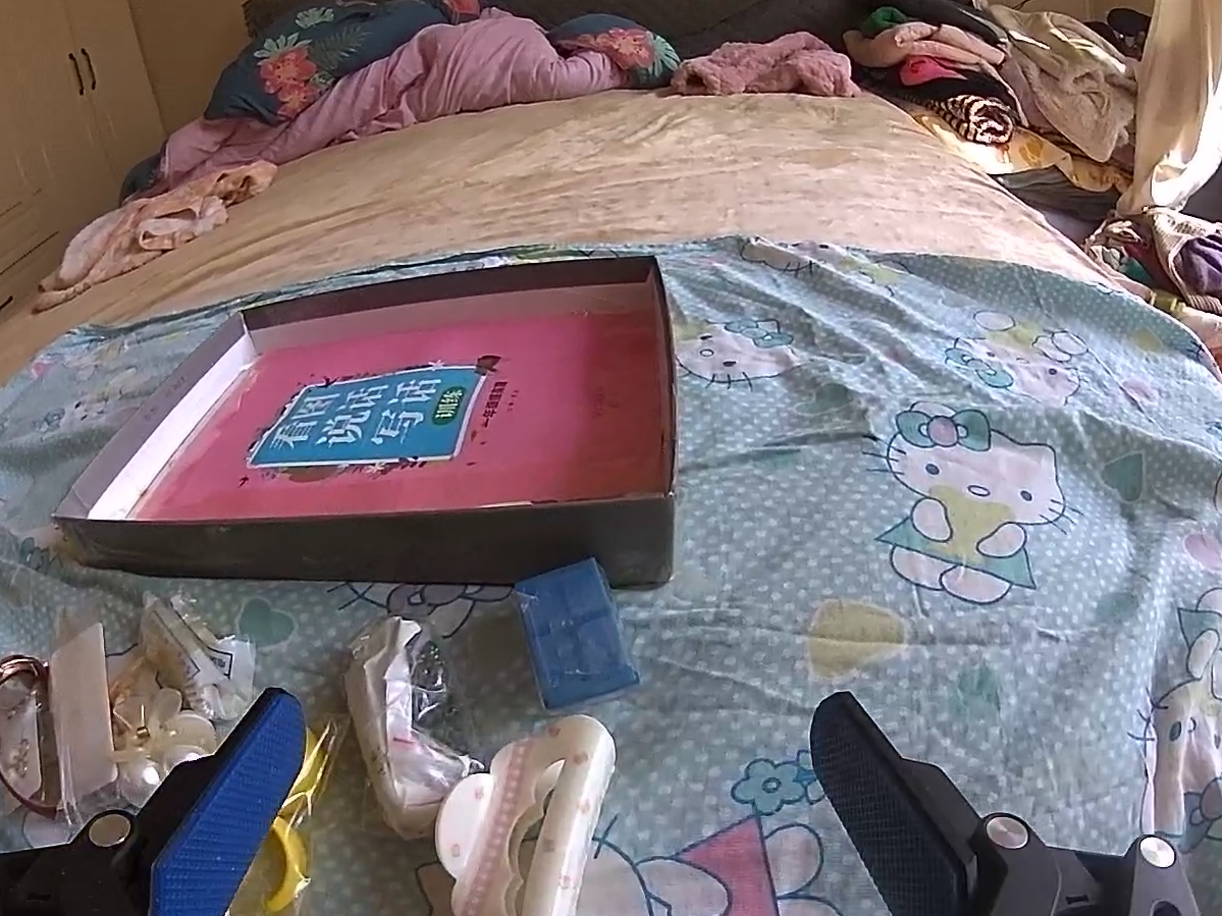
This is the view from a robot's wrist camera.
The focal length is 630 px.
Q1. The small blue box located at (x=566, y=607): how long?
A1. 0.044 m

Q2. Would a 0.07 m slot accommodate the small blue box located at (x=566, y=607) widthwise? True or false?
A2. true

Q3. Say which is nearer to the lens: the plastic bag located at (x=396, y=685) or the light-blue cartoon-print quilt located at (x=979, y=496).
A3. the plastic bag

